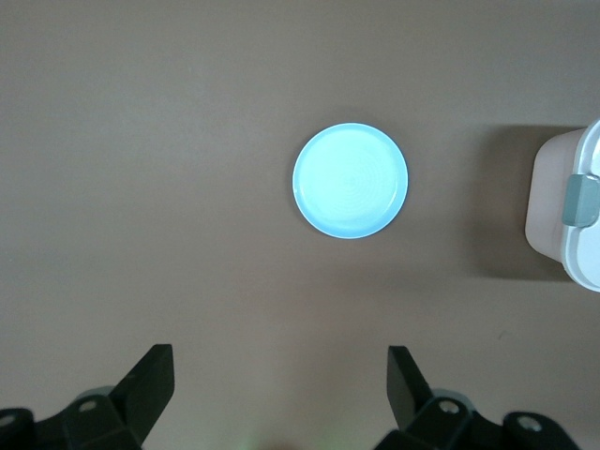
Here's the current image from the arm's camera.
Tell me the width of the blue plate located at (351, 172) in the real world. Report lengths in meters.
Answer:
0.185m
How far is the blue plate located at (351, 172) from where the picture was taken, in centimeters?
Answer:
59.8cm
